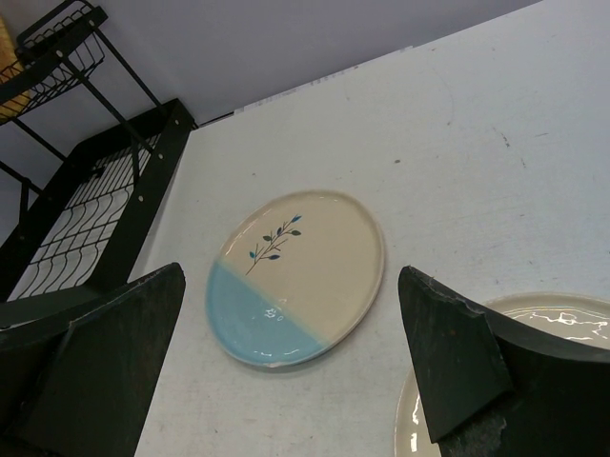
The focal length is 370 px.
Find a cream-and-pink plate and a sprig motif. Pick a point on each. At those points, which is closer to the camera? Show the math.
Cream-and-pink plate: pixel (553, 325), depth: about 26.5 cm
Sprig motif: pixel (274, 245), depth: about 42.9 cm
Depths: 26.5 < 42.9
Closer to the camera: cream-and-pink plate
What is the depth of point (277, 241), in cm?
43.0
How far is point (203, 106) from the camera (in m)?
0.700
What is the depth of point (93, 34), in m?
0.596
